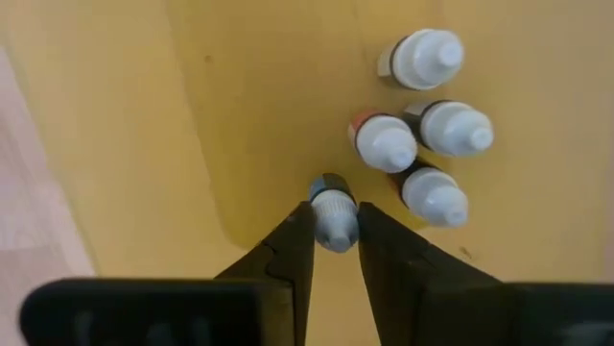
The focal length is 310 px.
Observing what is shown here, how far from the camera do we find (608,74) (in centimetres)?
12.5

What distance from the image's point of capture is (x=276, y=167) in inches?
5.43

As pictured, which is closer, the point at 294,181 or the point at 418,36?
the point at 418,36

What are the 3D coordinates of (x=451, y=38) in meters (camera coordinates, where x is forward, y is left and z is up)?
(0.084, -0.040, 0.037)

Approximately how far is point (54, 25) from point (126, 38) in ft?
0.099

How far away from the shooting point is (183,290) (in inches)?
1.42

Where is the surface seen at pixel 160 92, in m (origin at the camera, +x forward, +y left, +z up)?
(0.132, 0.062, 0.034)

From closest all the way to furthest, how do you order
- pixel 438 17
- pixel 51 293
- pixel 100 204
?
pixel 51 293 → pixel 438 17 → pixel 100 204

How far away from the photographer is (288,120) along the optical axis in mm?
133

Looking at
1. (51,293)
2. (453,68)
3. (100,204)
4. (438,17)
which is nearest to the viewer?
(51,293)

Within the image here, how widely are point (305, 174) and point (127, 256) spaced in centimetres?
9.7

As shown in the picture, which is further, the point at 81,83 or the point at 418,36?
the point at 81,83

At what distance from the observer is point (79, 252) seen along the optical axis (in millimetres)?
152

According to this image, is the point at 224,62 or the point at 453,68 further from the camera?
the point at 224,62

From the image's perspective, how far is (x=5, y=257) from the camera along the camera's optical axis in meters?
0.154

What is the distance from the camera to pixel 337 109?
0.131 m

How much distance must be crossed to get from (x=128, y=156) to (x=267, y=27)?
84 mm

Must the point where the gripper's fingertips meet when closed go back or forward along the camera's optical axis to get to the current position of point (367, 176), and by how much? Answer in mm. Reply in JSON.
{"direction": "forward", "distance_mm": 29}

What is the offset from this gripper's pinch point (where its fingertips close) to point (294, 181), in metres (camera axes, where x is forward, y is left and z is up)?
(0.030, 0.016, 0.015)

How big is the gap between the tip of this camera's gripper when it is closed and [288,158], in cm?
4.2

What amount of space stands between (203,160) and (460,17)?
0.121 m

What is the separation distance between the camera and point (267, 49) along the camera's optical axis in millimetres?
126

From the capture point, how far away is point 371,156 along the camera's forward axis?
97 mm

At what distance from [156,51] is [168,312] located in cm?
12.2

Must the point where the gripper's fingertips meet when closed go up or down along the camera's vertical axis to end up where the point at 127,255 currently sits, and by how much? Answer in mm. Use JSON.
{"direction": "down", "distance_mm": 22}

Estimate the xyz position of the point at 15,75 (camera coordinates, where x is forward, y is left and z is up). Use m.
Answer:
(0.132, 0.125, 0.042)

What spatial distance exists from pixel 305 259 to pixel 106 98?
114mm
